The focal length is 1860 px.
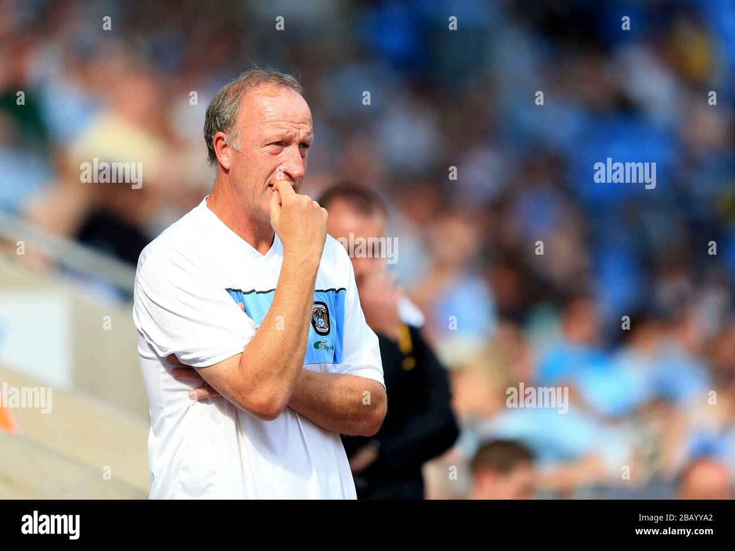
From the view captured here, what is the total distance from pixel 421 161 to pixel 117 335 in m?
2.49

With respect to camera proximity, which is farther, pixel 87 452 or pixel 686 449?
pixel 686 449

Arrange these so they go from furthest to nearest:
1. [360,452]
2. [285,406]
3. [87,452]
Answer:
1. [87,452]
2. [360,452]
3. [285,406]

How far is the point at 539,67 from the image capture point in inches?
468

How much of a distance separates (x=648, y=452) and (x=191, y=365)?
280 inches

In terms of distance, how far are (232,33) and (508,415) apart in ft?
9.55

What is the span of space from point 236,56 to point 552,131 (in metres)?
2.18

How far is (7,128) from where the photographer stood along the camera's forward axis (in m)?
9.92

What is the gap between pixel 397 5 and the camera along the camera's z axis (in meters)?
11.6

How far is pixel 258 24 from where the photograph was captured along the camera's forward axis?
37.1 feet

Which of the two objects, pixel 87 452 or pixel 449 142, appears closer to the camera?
pixel 87 452

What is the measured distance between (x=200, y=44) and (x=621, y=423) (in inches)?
131

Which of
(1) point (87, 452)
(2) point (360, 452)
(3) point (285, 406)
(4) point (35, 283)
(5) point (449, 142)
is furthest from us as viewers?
(5) point (449, 142)

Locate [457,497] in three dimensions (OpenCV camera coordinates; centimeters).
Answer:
(45, 111, 931)

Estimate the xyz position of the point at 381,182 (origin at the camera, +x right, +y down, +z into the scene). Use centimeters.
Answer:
(8, -56, 1120)

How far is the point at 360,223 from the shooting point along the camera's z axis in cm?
646

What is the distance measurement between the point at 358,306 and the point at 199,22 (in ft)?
23.9

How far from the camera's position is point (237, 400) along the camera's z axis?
3422 millimetres

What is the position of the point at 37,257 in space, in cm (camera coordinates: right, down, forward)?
(-175, -10, 984)

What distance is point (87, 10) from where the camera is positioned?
34.7ft

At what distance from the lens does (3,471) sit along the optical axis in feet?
15.9

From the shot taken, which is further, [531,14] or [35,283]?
[531,14]
